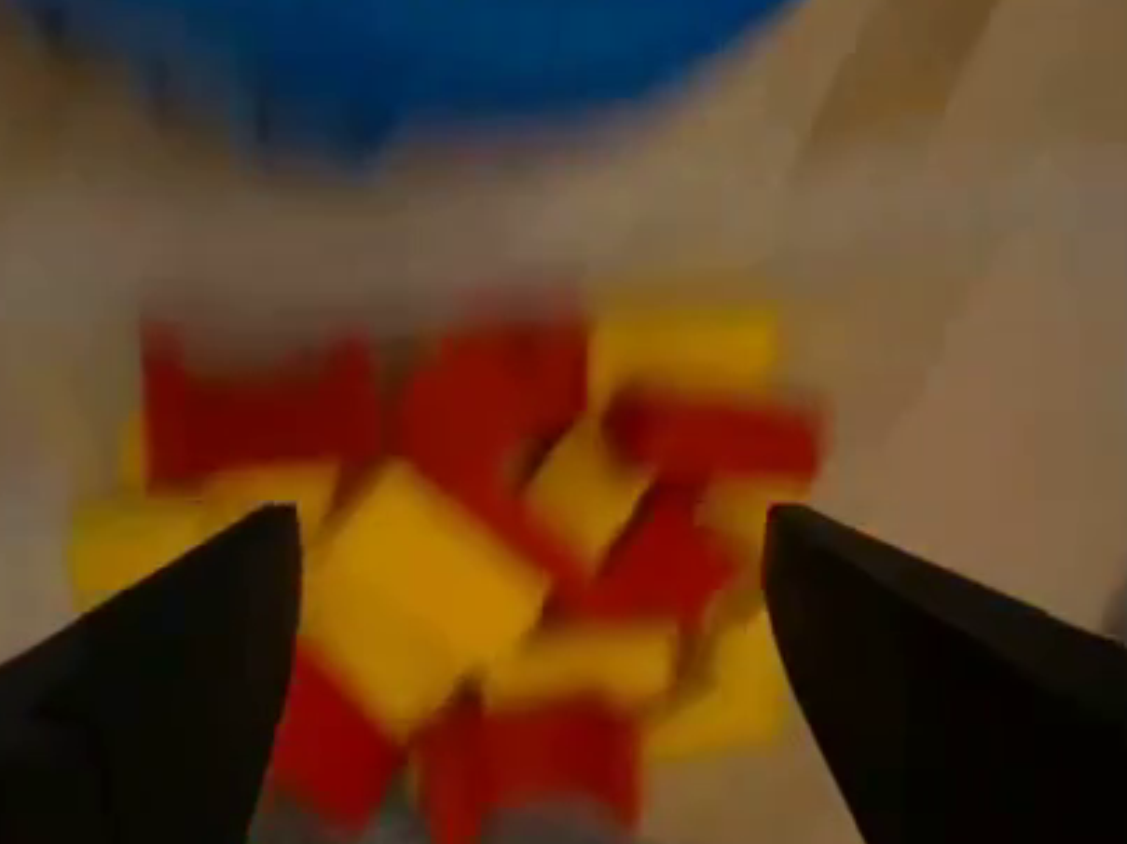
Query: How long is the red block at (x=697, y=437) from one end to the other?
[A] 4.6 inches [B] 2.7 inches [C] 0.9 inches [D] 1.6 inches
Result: B
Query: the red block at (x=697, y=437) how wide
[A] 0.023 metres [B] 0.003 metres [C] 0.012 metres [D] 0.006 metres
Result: A
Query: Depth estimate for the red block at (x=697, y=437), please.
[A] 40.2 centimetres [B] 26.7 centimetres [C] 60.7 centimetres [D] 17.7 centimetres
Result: B
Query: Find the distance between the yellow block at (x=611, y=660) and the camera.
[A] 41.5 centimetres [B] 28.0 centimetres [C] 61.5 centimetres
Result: B
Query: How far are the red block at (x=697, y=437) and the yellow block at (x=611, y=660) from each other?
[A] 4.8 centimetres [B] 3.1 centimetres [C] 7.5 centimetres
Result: C
